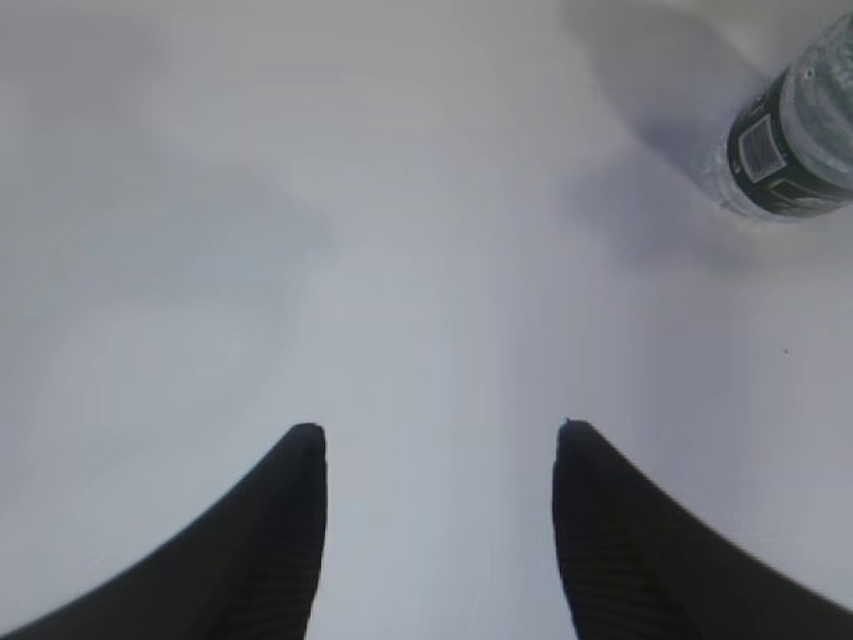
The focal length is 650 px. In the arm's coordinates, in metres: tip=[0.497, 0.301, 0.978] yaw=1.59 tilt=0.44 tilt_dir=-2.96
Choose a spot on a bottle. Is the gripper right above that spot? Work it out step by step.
Bottle: pixel (783, 160)
Going straight down, the gripper lands at: (464, 390)
Offset right in the image ≈ 0.119 m
Offset up in the image ≈ 0.093 m
Image right, in the arm's axes = (cos(yaw), sin(yaw)) = (cos(1.59), sin(1.59)) = (-0.019, 1.000)
Image up, in the arm's axes = (-sin(yaw), cos(yaw)) = (-1.000, -0.019)
Move = offset right × image right + offset up × image up = 0.119 × (-0.019, 1.000) + 0.093 × (-1.000, -0.019) = (-0.095, 0.117) m
New position = tip + move = (0.497, 0.301) + (-0.095, 0.117) = (0.402, 0.418) m
Length of the move = √((-0.095)² + 0.117²) = 0.151 m
Lined up (within 0.02 m)? 0.151 ≥ 0.02, so no
